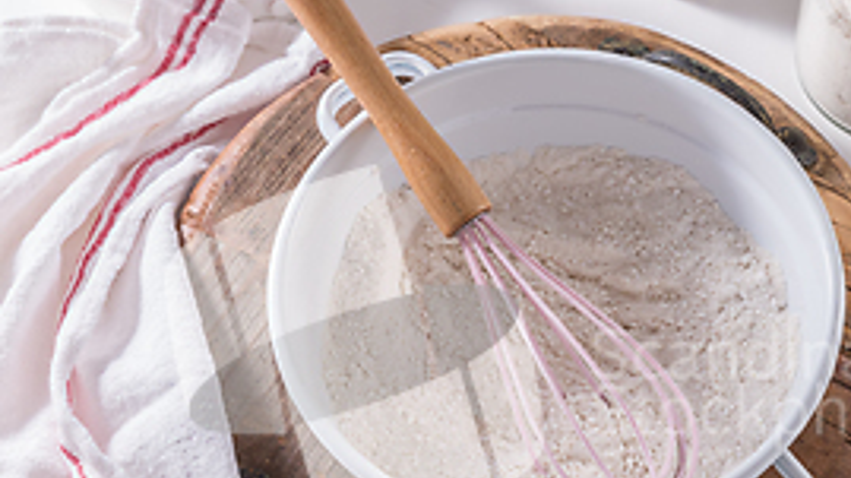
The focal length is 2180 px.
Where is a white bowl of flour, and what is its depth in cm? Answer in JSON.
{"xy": [612, 235], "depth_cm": 92.8}
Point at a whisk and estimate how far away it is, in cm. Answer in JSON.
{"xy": [495, 251], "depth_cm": 86.6}
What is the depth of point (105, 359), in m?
0.924
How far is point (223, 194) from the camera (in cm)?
96.1
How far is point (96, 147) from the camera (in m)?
0.967
